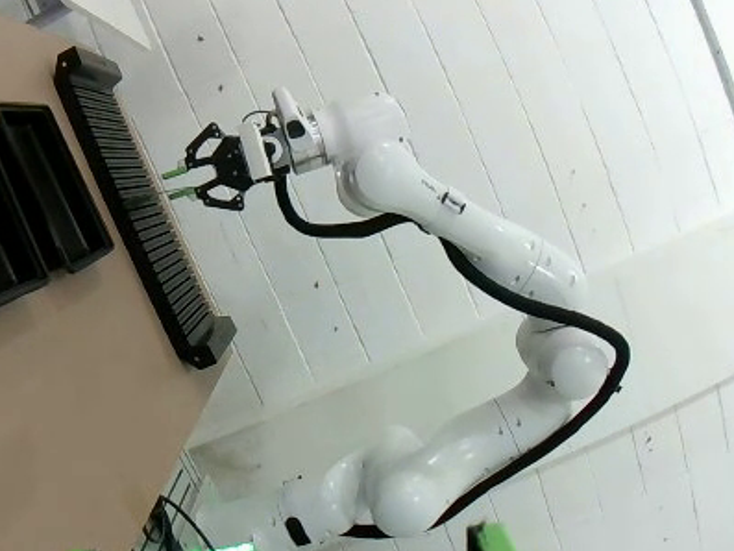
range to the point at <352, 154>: 91 cm
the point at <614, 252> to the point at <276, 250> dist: 110 cm
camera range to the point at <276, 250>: 208 cm
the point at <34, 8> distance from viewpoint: 202 cm
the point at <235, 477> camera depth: 215 cm
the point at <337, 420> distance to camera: 213 cm
